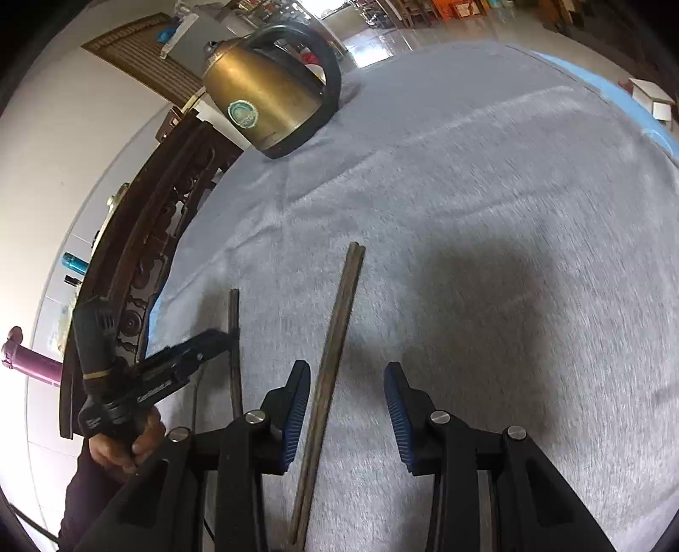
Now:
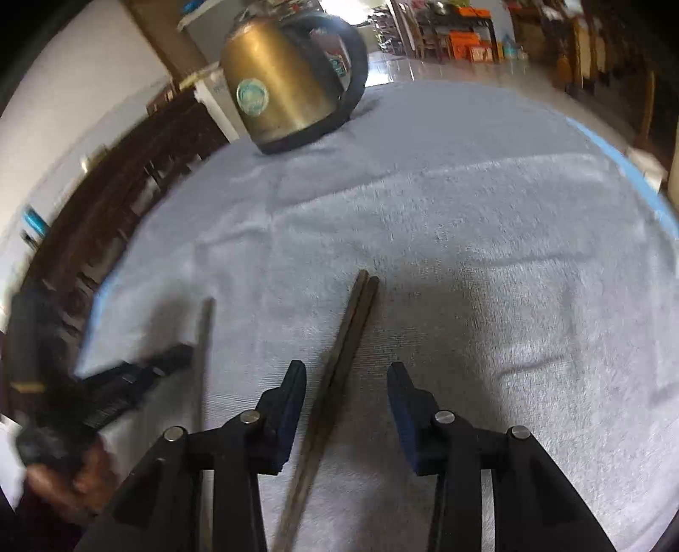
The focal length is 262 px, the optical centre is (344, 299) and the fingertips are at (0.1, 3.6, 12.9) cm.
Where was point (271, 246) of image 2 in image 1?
[283, 238]
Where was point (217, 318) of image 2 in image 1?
[247, 305]
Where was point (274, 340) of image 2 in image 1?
[292, 314]
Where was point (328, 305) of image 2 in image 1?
[329, 276]
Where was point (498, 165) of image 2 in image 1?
[468, 120]
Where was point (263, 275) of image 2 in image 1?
[279, 263]
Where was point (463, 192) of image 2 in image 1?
[436, 153]
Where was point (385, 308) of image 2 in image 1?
[372, 270]
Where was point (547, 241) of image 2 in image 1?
[518, 180]
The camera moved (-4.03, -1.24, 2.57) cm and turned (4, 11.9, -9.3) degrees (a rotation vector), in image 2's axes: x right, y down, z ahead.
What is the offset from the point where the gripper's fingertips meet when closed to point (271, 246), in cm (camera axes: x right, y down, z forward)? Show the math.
Match in image 1: (283, 238)
Lens distortion: small
With the camera's turn undone = (283, 238) rotated by (-4, -11.9, 9.3) degrees = (234, 239)
Parallax in x = 234 - 271 = -37 px
Pixels from centre = 234 - 344 = -110 px
Depth = (focal length × move right - pixels from centre × move ahead) / parallax = (262 × (-4.03) - (-110) × 2.57) / (-37) = (-1055.86 - (-282.7)) / (-37) = -773.16 / (-37) = 20.9 cm
Right of the camera ≈ -6.1 cm
Down from the camera ≈ -4.4 cm
From the fingertips = (right, down, depth) - fingertips = (-6.1, -4.4, 20.9) - (0.1, 3.6, 12.9) = (-6.2, -8.0, 8.0) cm
Between the fingers? no
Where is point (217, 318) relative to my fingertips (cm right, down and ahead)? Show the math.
Match in image 1: (247, 305)
Lens distortion: too large to triangulate
Depth by eye ≈ 19.7 cm
Right of the camera ≈ -10.5 cm
Down from the camera ≈ 1.6 cm
From the fingertips = (right, down, depth) - fingertips = (-10.5, 1.6, 19.7) - (0.1, 3.6, 12.9) = (-10.6, -2.0, 6.8) cm
Between the fingers? no
